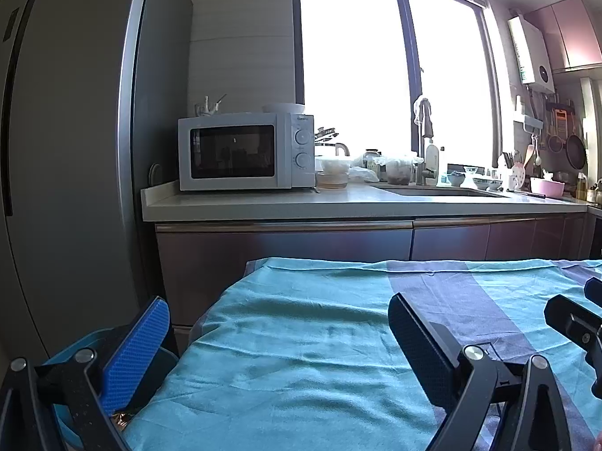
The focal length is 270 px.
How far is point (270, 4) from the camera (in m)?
1.05
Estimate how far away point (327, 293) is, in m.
0.39
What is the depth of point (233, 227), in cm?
70.0
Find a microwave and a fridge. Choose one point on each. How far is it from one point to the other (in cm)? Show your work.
Microwave: pixel (229, 150), depth ≈ 84.9 cm
Fridge: pixel (76, 102), depth ≈ 50.8 cm
Gap across the image ≈ 36.8 cm
Depth gap = 84.9 - 50.8 = 34.1 cm
Distance = √(gap across the image² + depth gap²) = √(36.8² + 34.1²) = 50.2 cm
